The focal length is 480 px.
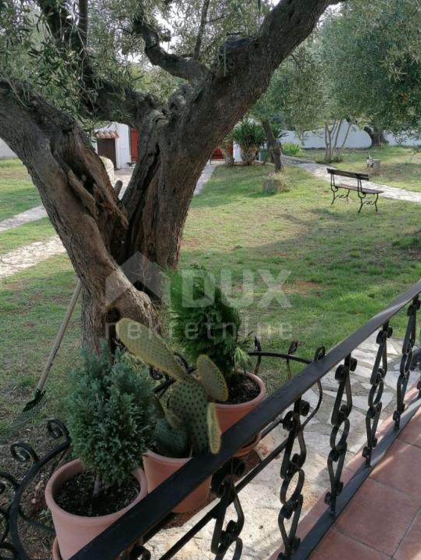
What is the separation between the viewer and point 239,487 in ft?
4.57

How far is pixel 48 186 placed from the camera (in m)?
2.78

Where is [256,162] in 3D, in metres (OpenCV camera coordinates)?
(1.91, -4.89, 20.15)

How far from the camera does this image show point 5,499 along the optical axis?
306 cm

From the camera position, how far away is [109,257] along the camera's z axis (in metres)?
3.08

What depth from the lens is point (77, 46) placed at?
3327 mm

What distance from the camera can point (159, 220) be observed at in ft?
11.6

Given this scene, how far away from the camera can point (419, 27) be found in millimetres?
4813

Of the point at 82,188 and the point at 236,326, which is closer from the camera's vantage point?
the point at 236,326

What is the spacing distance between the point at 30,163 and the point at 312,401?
2599mm

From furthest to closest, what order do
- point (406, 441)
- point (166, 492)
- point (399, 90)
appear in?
point (399, 90)
point (406, 441)
point (166, 492)

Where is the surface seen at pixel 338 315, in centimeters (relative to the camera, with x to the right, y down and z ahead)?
(152, 43, 572)

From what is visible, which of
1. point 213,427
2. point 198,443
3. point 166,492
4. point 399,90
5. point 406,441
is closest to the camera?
point 166,492

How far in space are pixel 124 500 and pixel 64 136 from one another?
2060mm

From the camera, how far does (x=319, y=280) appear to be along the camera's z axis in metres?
7.13

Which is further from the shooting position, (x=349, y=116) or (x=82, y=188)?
(x=349, y=116)

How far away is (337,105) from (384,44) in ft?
6.44

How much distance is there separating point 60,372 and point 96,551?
375 centimetres

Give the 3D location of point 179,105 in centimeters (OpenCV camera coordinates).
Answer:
(-22, -122, 335)

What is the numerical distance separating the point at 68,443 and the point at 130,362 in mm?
890

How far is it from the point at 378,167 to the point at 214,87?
15845mm

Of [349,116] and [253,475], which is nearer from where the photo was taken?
[253,475]

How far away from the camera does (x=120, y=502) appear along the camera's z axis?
6.32 ft
